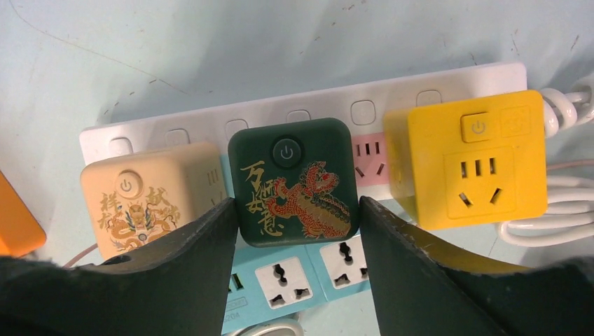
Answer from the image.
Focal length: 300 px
Question: If the camera were rotated 180 degrees about its viewing axis, would the beige cube plug at pixel <151, 189> appear to the left of the gripper?
Answer: no

Question: From the camera's view, the space between the white power strip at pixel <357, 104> and the beige cube plug at pixel <151, 189> lies on which side of the beige cube plug at pixel <151, 189>, left or right?
Answer: right

